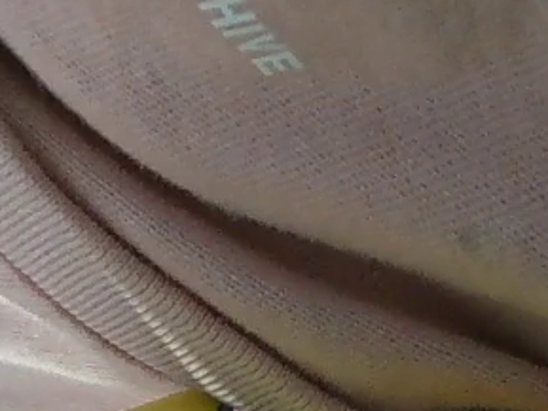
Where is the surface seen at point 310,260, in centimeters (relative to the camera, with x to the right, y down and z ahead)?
(0.4, 0.6, 8.0)

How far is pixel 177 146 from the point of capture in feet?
0.25

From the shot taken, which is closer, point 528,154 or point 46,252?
point 528,154

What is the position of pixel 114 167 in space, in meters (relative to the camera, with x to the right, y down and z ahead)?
(-0.018, -0.004, 0.084)

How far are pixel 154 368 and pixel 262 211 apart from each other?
0.03 meters

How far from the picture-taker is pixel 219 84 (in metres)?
0.07

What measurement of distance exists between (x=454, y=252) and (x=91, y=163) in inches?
1.62

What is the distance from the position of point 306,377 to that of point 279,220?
1.8 cm

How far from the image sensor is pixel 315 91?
0.07 metres

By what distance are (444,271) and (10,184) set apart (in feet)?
0.16

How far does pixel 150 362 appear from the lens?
8.6 centimetres

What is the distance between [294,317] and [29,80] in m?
0.04

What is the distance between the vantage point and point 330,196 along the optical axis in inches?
2.81

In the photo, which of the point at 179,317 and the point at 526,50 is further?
the point at 179,317

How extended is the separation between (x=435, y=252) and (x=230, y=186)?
0.072ft

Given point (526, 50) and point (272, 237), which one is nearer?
point (526, 50)

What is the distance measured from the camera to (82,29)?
0.249 feet

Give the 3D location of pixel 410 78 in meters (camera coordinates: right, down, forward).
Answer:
(0.012, -0.011, 0.063)

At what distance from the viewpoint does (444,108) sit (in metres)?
0.06

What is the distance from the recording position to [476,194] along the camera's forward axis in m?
0.07

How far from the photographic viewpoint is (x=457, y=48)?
61 mm
